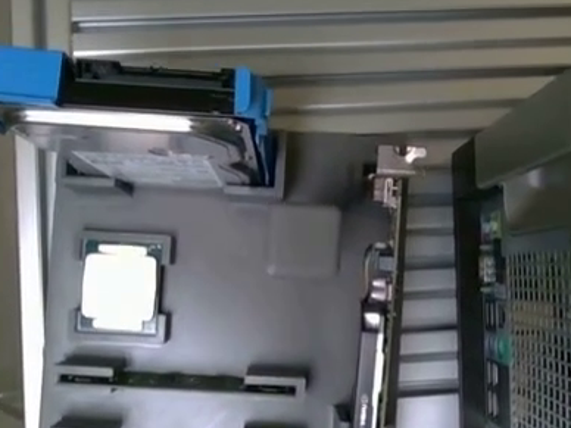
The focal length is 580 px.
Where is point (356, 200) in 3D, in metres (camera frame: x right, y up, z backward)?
(0.045, 0.008, -0.362)

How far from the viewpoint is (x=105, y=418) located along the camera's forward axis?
0.344m

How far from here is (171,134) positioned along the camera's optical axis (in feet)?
0.737

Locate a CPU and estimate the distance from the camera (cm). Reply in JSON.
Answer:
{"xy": [119, 290], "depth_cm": 34.2}

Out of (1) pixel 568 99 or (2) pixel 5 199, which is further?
(2) pixel 5 199

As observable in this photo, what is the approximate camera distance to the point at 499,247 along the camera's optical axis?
32.0 cm

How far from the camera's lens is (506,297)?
1.009ft

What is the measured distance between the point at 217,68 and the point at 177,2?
0.164 feet

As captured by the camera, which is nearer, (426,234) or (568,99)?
(568,99)

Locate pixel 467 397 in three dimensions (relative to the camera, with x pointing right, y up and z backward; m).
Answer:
(0.110, -0.112, -0.340)

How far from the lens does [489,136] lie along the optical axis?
29.5cm

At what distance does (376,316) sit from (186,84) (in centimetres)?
14.1

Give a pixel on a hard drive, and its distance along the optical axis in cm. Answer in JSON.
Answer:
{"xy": [155, 141], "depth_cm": 23.7}

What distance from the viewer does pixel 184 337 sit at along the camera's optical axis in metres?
0.352

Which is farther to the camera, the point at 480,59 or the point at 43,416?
the point at 480,59

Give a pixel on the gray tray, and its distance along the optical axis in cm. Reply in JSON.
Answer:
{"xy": [205, 261], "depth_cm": 35.8}

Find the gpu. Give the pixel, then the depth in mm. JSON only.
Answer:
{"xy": [377, 319], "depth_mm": 278}

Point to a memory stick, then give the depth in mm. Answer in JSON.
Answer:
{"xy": [184, 378], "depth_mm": 341}

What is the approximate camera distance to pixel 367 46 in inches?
14.93

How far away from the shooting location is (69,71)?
218 mm

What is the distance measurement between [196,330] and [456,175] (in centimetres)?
18.5

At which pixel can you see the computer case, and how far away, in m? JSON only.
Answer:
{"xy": [545, 334], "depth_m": 0.262}

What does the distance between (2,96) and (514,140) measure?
0.694 ft
